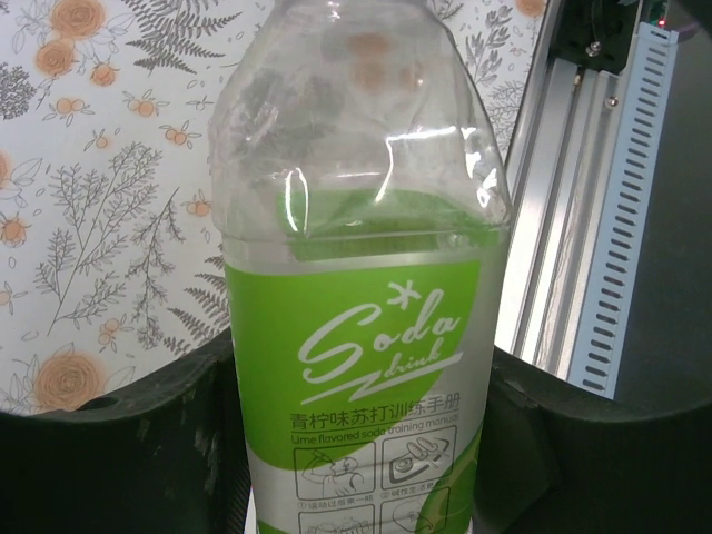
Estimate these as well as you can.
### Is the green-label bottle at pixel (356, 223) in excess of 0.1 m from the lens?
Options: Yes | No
No

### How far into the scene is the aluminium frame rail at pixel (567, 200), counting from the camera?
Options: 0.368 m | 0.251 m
0.368 m

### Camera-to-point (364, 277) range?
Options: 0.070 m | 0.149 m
0.070 m

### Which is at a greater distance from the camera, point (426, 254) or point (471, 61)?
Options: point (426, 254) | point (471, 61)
point (471, 61)

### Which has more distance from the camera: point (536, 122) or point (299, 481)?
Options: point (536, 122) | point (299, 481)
point (536, 122)

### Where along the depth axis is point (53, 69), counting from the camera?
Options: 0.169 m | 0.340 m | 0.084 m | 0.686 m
0.340 m

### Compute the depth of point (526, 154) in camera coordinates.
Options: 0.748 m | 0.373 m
0.373 m

